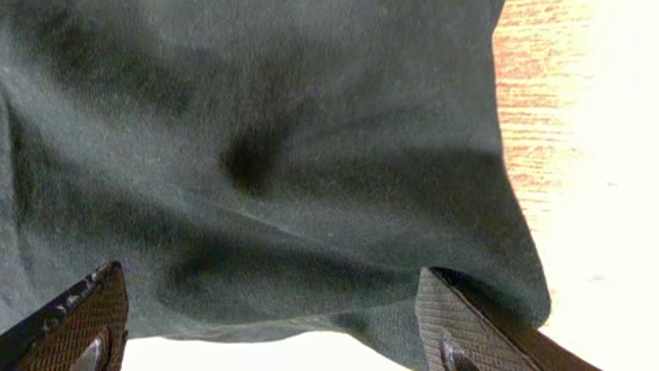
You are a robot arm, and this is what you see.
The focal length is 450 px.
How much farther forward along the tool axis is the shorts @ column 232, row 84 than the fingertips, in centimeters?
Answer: Approx. 7.4 centimeters.
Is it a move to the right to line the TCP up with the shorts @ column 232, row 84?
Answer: no
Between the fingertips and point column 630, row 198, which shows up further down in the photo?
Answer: The fingertips.
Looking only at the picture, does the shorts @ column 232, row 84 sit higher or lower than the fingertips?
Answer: Higher.
